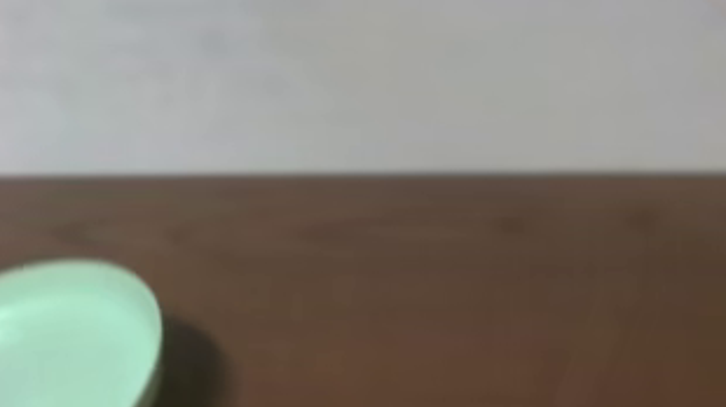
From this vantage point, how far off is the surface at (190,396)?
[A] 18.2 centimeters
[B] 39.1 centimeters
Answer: [B] 39.1 centimeters
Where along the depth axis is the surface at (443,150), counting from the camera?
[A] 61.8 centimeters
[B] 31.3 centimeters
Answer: [A] 61.8 centimeters
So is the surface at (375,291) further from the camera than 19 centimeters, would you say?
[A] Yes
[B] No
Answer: [A] Yes
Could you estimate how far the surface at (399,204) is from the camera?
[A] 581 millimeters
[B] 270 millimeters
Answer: [A] 581 millimeters
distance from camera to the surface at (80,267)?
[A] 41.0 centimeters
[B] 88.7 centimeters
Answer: [A] 41.0 centimeters
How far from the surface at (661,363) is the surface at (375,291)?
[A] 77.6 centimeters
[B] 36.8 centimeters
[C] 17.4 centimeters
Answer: [C] 17.4 centimeters
